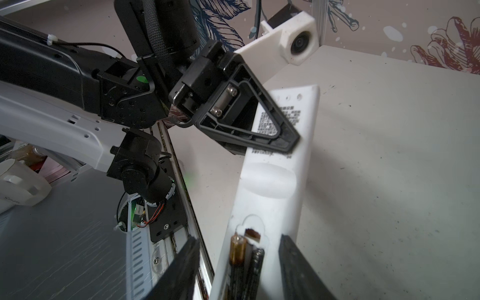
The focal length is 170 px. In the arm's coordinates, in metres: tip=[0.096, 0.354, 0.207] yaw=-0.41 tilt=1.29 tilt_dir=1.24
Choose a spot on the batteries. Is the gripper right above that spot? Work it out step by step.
Batteries: pixel (238, 257)
Going straight down, the gripper lands at: (243, 252)
Offset right in the image: about -0.005 m
Offset up in the image: about -0.002 m
Image right, in the arm's axes = (cos(yaw), sin(yaw)) = (cos(-0.41), sin(-0.41)) = (0.917, -0.399)
Image up, in the arm's axes = (-sin(yaw), cos(yaw)) = (0.399, 0.917)
Move = offset right * image right + offset up * image up = -0.005 * (0.917, -0.399) + (-0.002) * (0.399, 0.917) = (-0.005, 0.000) m
Target = tip + move = (0.096, 0.354) + (-0.005, 0.000) = (0.091, 0.354) m
Distance to move = sqrt((-0.005)^2 + 0.000^2) = 0.005 m
Lined up (within 0.02 m)? 0.005 < 0.02, so yes
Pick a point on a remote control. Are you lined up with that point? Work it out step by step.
Remote control: pixel (272, 181)
Going straight down, the gripper lands at: (243, 252)
Offset right in the image: about 0.024 m
Offset up in the image: about 0.035 m
Image right, in the arm's axes = (cos(yaw), sin(yaw)) = (cos(-0.41), sin(-0.41)) = (0.917, -0.399)
Image up, in the arm's axes = (-sin(yaw), cos(yaw)) = (0.399, 0.917)
Move = offset right * image right + offset up * image up = 0.024 * (0.917, -0.399) + 0.035 * (0.399, 0.917) = (0.036, 0.023) m
Target = tip + move = (0.096, 0.354) + (0.036, 0.023) = (0.132, 0.377) m
Distance to move = sqrt(0.036^2 + 0.023^2) = 0.043 m
Lined up (within 0.02 m)? 0.043 >= 0.02, so no
